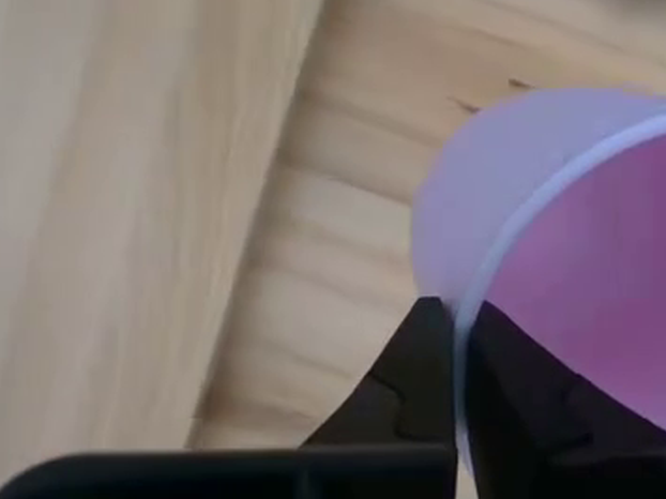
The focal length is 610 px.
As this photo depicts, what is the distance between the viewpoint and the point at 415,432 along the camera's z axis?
0.201 ft

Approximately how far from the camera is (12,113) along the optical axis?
243 mm

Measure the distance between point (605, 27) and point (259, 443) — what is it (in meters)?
0.26

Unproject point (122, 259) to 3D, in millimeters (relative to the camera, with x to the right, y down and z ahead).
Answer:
(-80, 4, 247)

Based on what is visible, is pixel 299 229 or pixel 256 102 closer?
pixel 256 102

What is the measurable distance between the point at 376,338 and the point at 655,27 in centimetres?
19.6

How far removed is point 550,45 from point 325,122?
11.0cm

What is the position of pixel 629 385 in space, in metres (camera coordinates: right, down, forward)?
(0.073, 0.034, 0.143)

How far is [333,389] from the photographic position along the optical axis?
30.0cm

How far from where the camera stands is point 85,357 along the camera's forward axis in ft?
0.83

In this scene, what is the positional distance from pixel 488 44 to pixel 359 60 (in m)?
0.06

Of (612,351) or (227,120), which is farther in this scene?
(227,120)

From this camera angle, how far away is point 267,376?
0.30m

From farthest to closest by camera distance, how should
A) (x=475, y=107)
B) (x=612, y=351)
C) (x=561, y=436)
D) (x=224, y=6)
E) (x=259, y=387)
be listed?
(x=259, y=387) > (x=475, y=107) > (x=224, y=6) > (x=612, y=351) > (x=561, y=436)

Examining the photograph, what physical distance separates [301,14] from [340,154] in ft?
0.24

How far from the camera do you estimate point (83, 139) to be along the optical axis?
241mm

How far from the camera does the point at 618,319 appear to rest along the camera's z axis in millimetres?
154

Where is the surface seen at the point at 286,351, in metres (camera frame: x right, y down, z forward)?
(-0.021, 0.049, 0.300)

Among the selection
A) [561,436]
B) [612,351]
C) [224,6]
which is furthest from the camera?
[224,6]

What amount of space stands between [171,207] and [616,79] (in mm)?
203

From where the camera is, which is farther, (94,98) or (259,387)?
(259,387)

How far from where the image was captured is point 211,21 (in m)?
0.23

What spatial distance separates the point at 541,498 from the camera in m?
0.06
